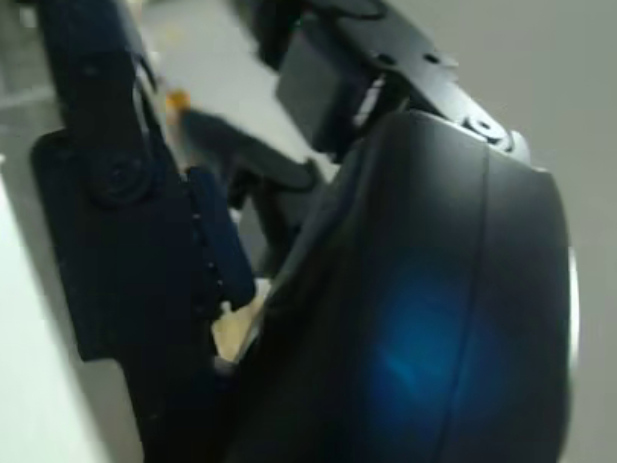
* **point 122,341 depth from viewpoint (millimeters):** 68
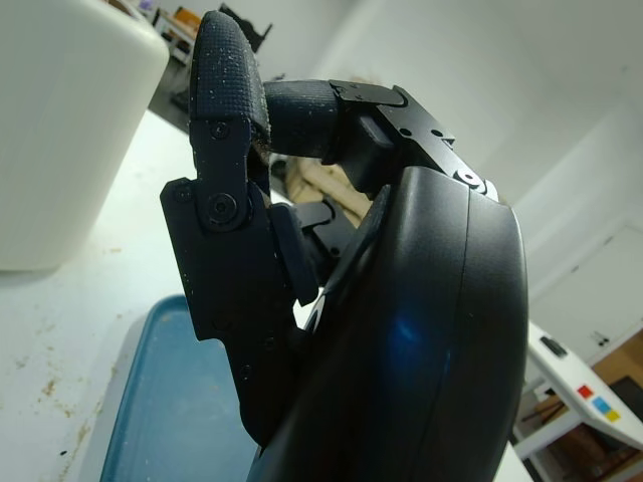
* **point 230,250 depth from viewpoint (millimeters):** 74
